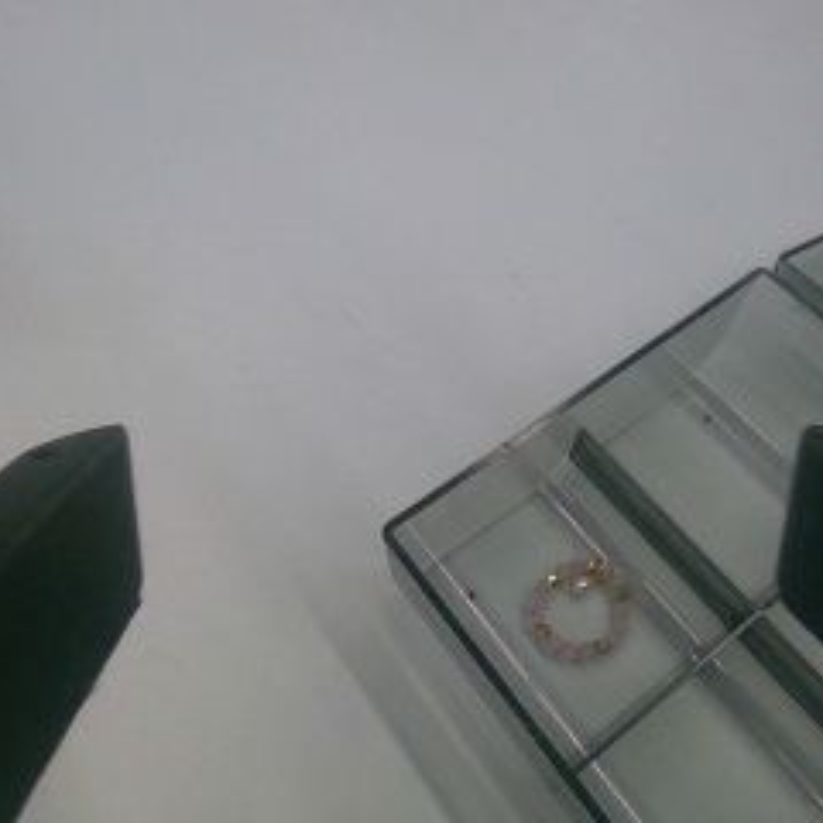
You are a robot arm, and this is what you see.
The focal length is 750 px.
How far is the small pinkish beaded trinket at [581, 574] from me, looking through this camera?
A) 13 centimetres
B) 20 centimetres
C) 9 centimetres
Answer: B) 20 centimetres
Measured side to side, is the small pinkish beaded trinket at [581, 574] larger than 1.4 centimetres?
A) Yes
B) No
Answer: A) Yes
